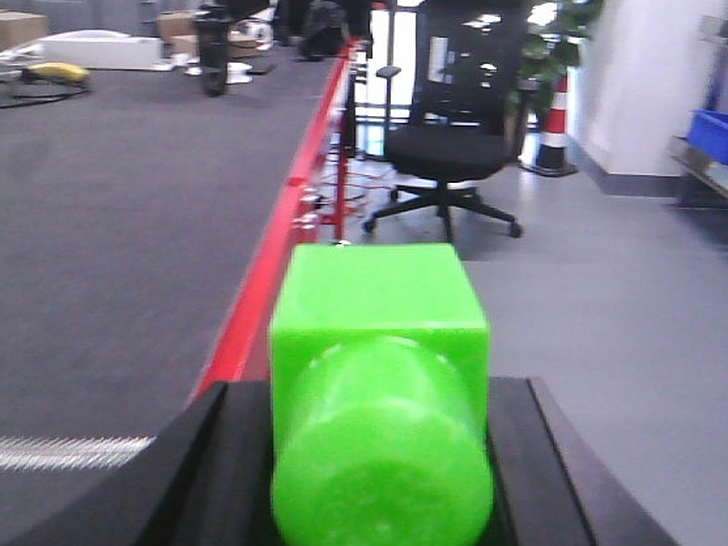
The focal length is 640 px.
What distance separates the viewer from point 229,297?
734 mm

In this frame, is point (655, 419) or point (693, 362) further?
point (693, 362)

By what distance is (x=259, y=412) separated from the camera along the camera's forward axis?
0.11 metres

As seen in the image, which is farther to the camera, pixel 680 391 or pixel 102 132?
pixel 680 391

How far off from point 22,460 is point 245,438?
1.598 feet

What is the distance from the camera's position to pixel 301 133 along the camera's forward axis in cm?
128.8

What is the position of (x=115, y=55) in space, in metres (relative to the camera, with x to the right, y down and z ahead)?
(-0.647, -0.568, 1.662)

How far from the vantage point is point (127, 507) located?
80 millimetres

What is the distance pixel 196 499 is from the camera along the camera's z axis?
0.295 feet

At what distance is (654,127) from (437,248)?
11.210 feet

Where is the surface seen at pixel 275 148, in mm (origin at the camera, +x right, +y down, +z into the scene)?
(-168, -236, 1205)

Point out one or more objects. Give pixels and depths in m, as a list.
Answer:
- bright green block (380, 384): 0.083 m

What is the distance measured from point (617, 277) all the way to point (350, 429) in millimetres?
2474

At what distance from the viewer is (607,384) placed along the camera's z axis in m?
1.80

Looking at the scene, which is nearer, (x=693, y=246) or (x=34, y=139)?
(x=34, y=139)

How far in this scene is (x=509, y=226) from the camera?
2667 millimetres

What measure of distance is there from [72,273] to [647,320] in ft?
6.10

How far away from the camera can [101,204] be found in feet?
3.08
